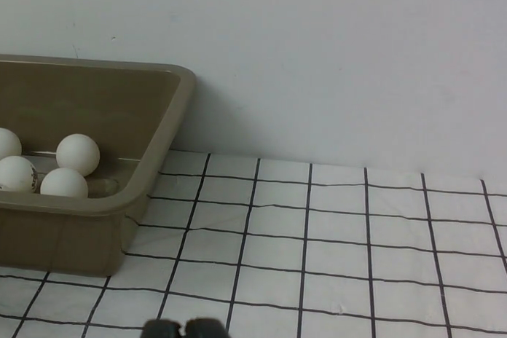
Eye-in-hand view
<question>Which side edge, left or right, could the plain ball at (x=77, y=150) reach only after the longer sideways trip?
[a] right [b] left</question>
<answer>a</answer>
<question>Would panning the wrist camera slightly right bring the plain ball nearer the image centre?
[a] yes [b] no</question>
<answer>b</answer>
